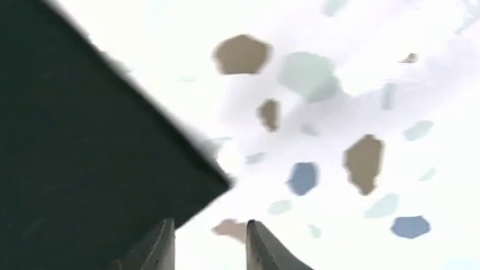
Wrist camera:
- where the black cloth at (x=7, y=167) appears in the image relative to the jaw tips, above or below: Above.
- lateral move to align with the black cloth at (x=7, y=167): 9.7 cm left.
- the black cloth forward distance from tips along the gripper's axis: 5.6 cm.
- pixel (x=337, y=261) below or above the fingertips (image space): Below.
